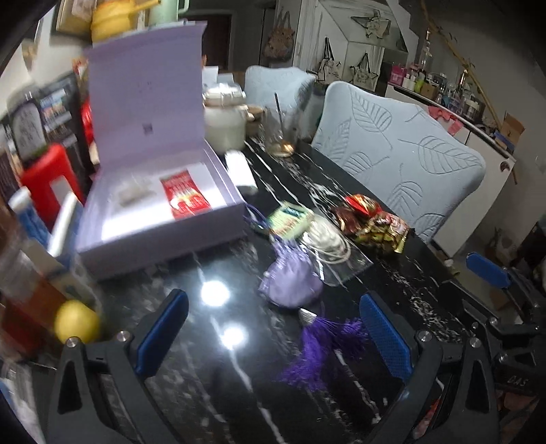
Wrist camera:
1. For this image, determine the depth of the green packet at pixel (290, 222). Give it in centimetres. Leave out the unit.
27.6
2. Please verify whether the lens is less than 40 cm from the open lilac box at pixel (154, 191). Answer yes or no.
Yes.
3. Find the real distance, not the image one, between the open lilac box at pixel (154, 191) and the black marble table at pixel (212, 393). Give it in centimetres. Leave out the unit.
32.1
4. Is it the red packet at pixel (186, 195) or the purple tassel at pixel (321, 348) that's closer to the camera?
purple tassel
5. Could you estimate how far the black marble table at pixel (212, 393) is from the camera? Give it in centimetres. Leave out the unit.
14.2
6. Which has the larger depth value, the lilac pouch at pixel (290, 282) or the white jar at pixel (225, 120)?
white jar
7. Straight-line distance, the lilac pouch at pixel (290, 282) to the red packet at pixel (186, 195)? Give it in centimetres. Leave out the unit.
21.6
